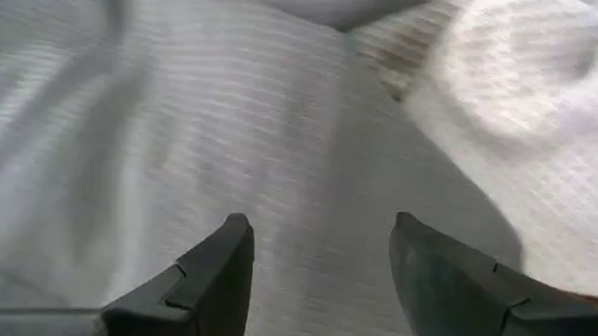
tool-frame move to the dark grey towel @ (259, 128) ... 1.9 centimetres left, 2.1 centimetres up, 4.0 centimetres forward.
